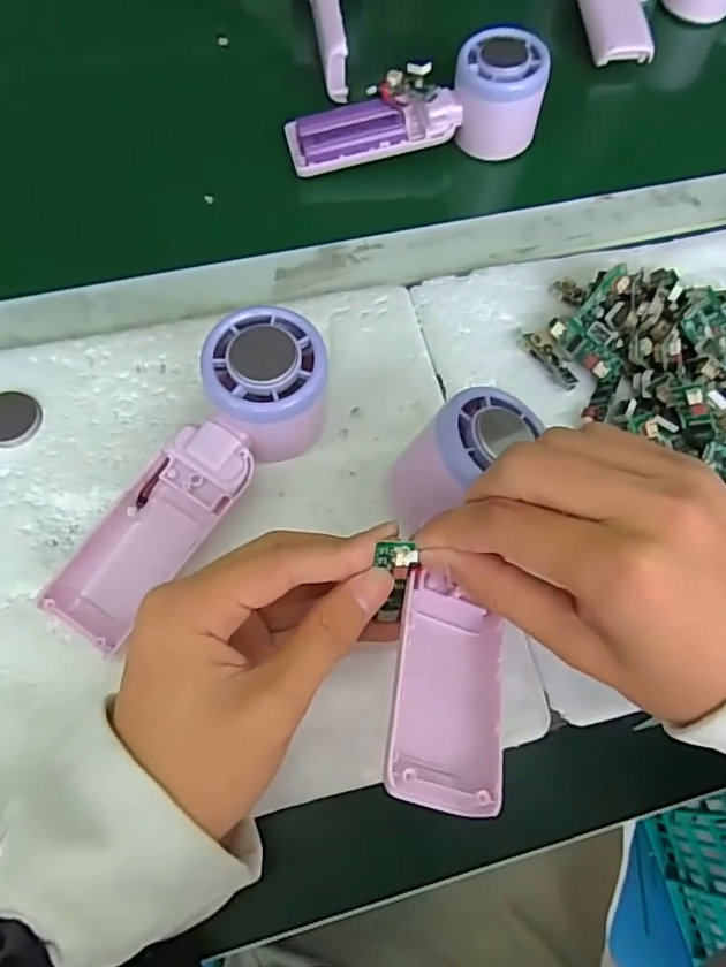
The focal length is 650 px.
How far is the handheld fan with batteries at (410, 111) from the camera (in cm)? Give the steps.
Edges: (297, 176), (549, 60)
Actual span ~ 17.7 cm
Span in pixels = sqrt((549 - 297)**2 + (176 - 60)**2) = 277 px
Depth = focal length * actual span / span in pixels = 650 * 17.7 / 277 = 41.5 cm
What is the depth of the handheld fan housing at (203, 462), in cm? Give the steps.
Edges: (305, 320), (97, 645)
Actual span ~ 18.3 cm
Span in pixels = sqrt((305 - 97)**2 + (645 - 320)**2) = 386 px
Depth = focal length * actual span / span in pixels = 650 * 18.3 / 386 = 30.8 cm
